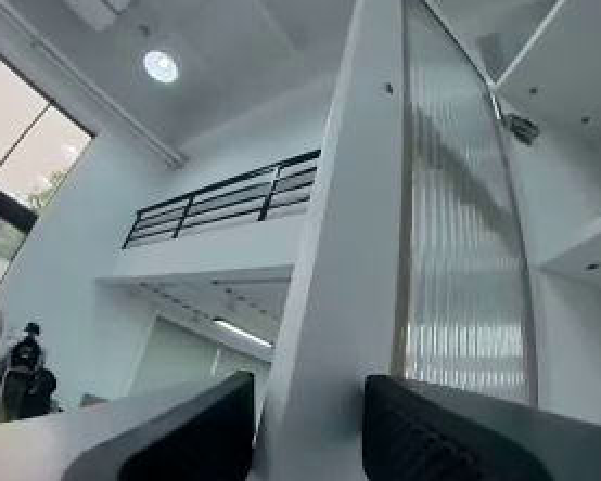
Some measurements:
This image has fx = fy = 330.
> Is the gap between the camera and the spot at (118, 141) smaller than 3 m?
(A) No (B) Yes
(A) No
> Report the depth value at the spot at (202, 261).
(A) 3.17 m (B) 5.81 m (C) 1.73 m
(A) 3.17 m
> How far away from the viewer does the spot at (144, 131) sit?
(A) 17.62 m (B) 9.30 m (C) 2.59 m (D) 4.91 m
(D) 4.91 m
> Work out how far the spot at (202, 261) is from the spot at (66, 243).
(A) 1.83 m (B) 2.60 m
(B) 2.60 m
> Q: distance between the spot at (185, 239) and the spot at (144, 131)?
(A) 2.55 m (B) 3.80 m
(A) 2.55 m
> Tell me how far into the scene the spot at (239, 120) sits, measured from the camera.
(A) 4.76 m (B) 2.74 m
(A) 4.76 m
